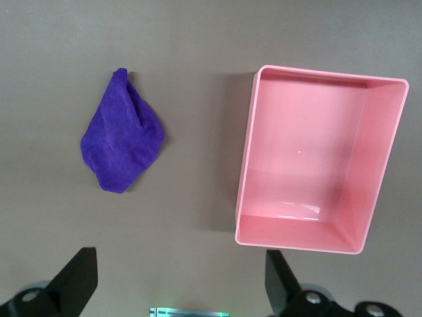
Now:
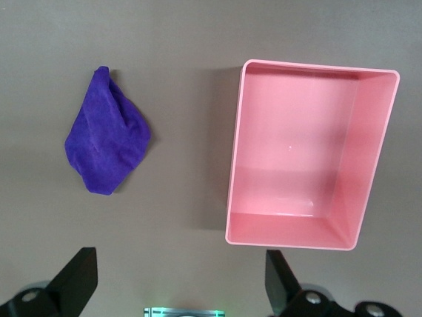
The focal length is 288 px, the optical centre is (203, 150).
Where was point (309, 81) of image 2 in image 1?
[319, 88]
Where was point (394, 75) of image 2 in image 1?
[403, 83]
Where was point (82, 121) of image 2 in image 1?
[99, 120]
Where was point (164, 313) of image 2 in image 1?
[169, 314]
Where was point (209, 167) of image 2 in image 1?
[219, 169]
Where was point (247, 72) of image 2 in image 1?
[261, 78]
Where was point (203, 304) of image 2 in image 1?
[208, 306]
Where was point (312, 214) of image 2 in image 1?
[320, 218]
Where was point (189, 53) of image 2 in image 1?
[204, 58]
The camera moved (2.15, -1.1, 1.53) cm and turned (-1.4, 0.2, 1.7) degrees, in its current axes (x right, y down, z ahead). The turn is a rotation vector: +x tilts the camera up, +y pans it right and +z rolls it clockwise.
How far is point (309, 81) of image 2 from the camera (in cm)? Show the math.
Same point in image 1: (319, 88)
Lens distortion: small
Corrected for the turn = (319, 88) rotated by (1.4, -0.2, -1.7) degrees = (316, 77)
Parallax in x = 316 - 309 = 7 px, too small to triangulate
Depth by eye: about 53.3 cm
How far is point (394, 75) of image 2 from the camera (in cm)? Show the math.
Same point in image 1: (403, 83)
Lens distortion: small
Corrected for the turn = (403, 83) rotated by (1.4, -0.2, -1.7) degrees = (401, 70)
Parallax in x = 401 - 394 = 7 px, too small to triangulate
Depth by eye: about 43.7 cm
